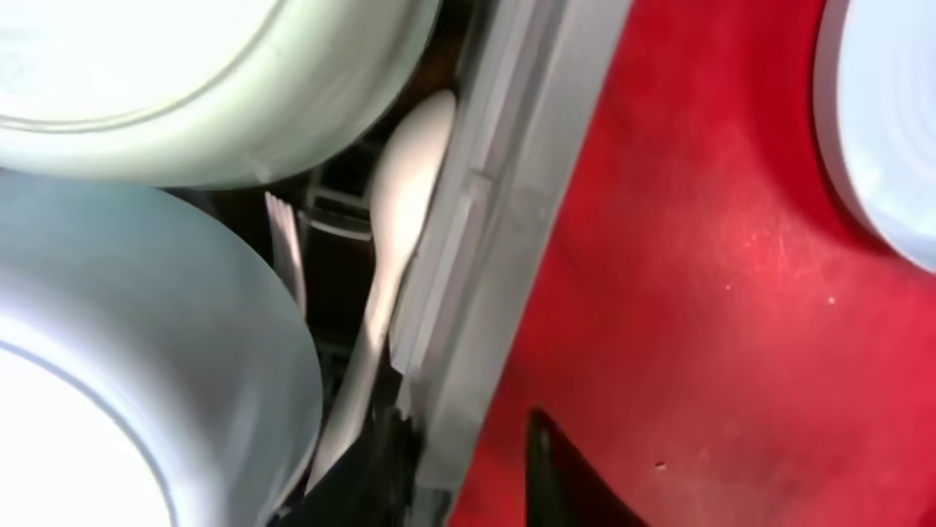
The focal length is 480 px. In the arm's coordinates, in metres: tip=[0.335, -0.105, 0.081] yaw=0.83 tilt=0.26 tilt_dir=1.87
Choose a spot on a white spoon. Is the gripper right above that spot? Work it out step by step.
White spoon: at (402, 174)
Going straight down, the gripper lands at: (465, 433)
Error right in the picture ≈ -0.012 m
Error up in the picture ≈ 0.049 m
Picture right, in the arm's axes = (cos(yaw), sin(yaw)) = (cos(0.83), sin(0.83)) = (0.675, 0.738)
Picture up, in the arm's axes = (-sin(yaw), cos(yaw)) = (-0.738, 0.675)
Move = error right × picture right + error up × picture up = -0.012 × (0.675, 0.738) + 0.049 × (-0.738, 0.675) = (-0.044, 0.024) m
Goal = tip + move = (0.335, -0.105) + (-0.044, 0.024) = (0.291, -0.081) m
Length of the move = √((-0.044)² + 0.024²) = 0.050 m
Lined up (within 0.02 m)? 0.050 ≥ 0.02, so no
